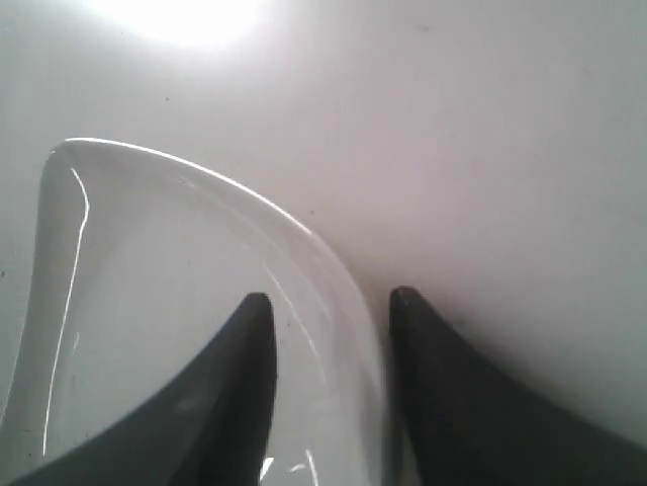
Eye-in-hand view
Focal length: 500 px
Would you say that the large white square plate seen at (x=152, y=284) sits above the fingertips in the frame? yes
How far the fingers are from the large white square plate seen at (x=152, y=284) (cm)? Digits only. 8.0
